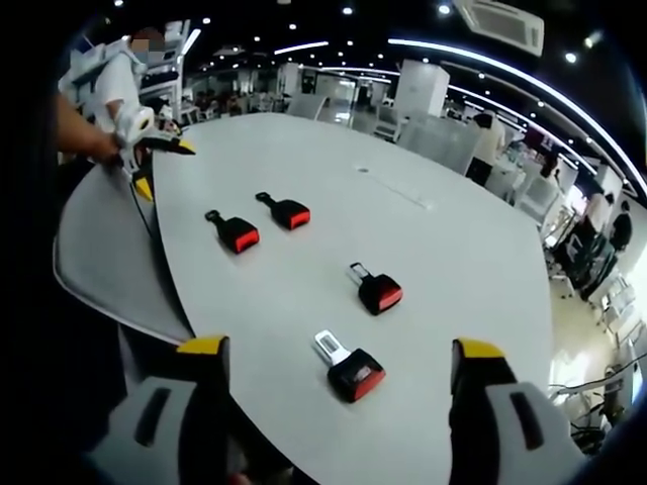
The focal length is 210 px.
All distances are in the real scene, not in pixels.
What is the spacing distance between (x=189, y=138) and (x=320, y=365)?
1.249 metres

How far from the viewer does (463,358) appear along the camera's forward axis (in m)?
0.076

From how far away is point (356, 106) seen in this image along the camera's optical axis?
4835mm

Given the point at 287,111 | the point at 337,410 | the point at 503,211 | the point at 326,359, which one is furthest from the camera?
the point at 287,111

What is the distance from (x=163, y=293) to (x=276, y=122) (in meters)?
1.349

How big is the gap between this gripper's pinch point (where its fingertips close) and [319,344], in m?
0.123

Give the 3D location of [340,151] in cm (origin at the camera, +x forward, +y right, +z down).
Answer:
(82.5, 4.1, -39.7)

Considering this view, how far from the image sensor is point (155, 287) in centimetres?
23.8

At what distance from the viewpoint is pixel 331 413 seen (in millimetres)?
173

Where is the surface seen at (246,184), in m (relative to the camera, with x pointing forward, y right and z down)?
(0.501, -0.215, -0.160)

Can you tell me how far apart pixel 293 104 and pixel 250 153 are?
4.456 feet

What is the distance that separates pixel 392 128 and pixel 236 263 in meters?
3.514

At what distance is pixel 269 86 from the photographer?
4.828 meters

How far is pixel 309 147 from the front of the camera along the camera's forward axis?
819 mm

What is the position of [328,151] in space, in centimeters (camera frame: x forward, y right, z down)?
(80.2, -0.9, -38.6)

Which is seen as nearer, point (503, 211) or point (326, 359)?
point (326, 359)

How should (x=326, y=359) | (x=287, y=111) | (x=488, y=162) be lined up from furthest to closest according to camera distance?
(x=488, y=162) > (x=287, y=111) > (x=326, y=359)

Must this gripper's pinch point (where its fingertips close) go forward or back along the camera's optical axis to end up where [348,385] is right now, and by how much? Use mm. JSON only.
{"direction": "forward", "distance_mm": 56}

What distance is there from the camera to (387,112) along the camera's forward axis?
305.1 centimetres

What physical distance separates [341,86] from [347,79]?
335 mm

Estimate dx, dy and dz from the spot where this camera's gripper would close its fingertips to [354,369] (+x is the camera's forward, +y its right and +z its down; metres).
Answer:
(0.069, 0.021, 0.065)

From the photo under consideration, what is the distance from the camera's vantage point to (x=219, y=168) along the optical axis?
0.571 m

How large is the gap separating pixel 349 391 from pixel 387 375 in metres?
0.059

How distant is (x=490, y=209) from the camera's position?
66.8cm

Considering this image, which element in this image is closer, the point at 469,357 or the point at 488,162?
the point at 469,357

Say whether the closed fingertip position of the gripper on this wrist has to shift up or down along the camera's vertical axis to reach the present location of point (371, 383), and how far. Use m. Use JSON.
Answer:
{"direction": "down", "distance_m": 0.081}
